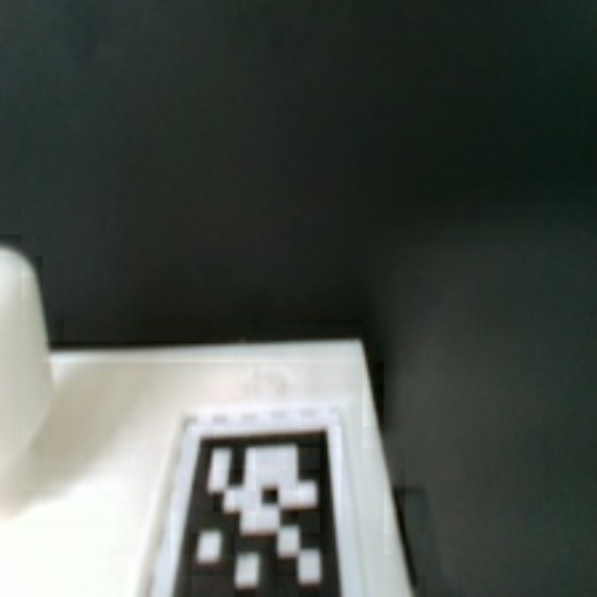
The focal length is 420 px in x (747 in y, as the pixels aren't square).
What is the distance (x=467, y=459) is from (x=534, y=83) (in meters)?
0.046

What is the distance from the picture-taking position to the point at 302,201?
81 mm

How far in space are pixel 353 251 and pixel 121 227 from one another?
0.045 metres

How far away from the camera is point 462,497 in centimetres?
9.7

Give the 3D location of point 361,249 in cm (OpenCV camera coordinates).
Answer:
(1.2, -0.5, 8.3)

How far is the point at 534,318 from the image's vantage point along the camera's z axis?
88 mm

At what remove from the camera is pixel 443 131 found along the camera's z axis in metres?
0.079

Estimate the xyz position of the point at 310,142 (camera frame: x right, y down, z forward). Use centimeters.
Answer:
(0.1, -1.6, 7.8)

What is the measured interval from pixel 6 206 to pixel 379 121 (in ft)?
0.231

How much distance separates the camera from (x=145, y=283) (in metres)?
0.083

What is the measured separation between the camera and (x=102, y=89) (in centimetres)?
7.5

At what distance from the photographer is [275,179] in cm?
8.0

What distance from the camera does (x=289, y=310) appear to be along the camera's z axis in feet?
0.280

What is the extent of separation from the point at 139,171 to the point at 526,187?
73 mm

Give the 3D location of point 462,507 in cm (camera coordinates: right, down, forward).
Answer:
(3.7, 2.8, 9.8)

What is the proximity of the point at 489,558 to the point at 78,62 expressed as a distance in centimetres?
10.6

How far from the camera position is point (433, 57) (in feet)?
0.248
